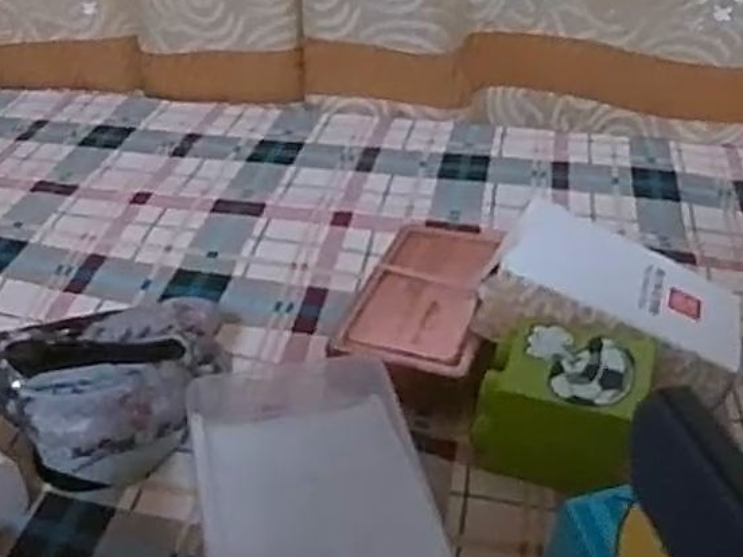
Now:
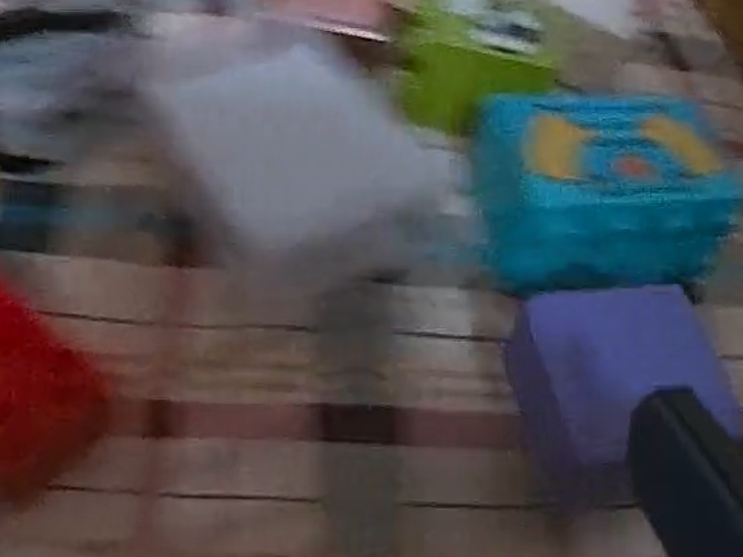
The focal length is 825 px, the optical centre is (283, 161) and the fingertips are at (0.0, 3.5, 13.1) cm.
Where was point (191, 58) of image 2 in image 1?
[243, 398]
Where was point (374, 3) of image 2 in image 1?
[459, 332]
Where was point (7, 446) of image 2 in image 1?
out of view
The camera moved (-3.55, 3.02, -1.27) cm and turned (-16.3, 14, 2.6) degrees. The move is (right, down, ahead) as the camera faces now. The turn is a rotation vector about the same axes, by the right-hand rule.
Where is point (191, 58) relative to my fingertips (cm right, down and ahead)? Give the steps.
Same point in image 1: (243, 398)
Lens distortion: small
Corrected for the turn = (243, 398) rotated by (16.3, -14, -2.6) degrees = (45, 167)
Disparity in x = 45 − 191 = -146 px
Pixels from centre = 45 − 283 = -238 px
Depth = (focal length × move right − pixels from centre × move ahead) ÷ disparity = (825 × (-3.55) − (-238) × (-1.27)) ÷ (-146) = (-2928.75 − 302.26) ÷ (-146) = -3231.01 ÷ (-146) = 22.1 cm
Right of the camera = (x − centre x) × depth ÷ focal length = (191 − 283) × 22.1 ÷ 825 = -2.5 cm
Down from the camera = (y − centre y) × depth ÷ focal length = (58 − 161) × 22.1 ÷ 825 = -2.8 cm
From the fingertips = (right, down, depth) − fingertips = (-2.5, -2.8, 22.1) − (0.0, 3.5, 13.1) = (-2.5, -6.3, 9.0) cm
Between the fingers? no
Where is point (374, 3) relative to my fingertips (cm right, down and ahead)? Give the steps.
Same point in image 1: (459, 332)
Lens distortion: small
Corrected for the turn = (459, 332) rotated by (16.3, -14, -2.6) degrees = (254, 89)
Disparity in x = 254 − 374 = -120 px
Pixels from centre = 254 − 283 = -29 px
Depth = (focal length × move right − pixels from centre × move ahead) ÷ disparity = (825 × (-3.55) − (-29) × (-1.27)) ÷ (-120) = (-2928.75 − 36.83) ÷ (-120) = -2965.58 ÷ (-120) = 24.7 cm
Right of the camera = (x − centre x) × depth ÷ focal length = (374 − 283) × 24.7 ÷ 825 = 2.7 cm
Down from the camera = (y − centre y) × depth ÷ focal length = (3 − 161) × 24.7 ÷ 825 = -4.7 cm
From the fingertips = (right, down, depth) − fingertips = (2.7, -4.7, 24.7) − (0.0, 3.5, 13.1) = (2.7, -8.2, 11.6) cm
Between the fingers? no
